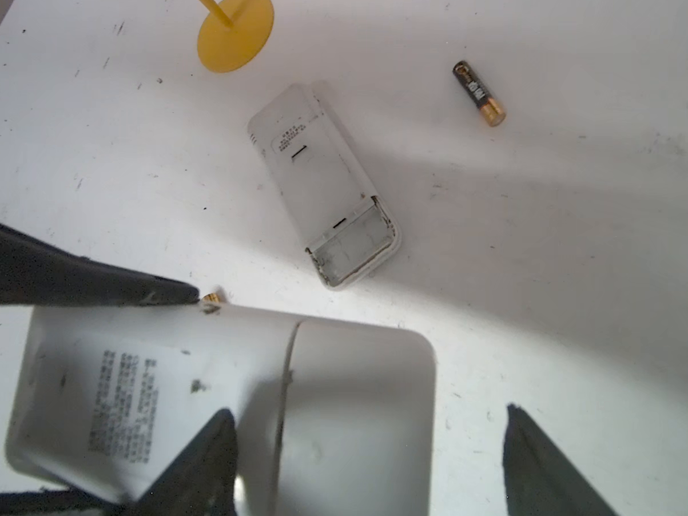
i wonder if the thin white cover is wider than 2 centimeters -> yes
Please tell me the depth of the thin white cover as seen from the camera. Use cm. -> about 23.2 centimeters
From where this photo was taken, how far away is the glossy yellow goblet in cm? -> about 31.6 centimeters
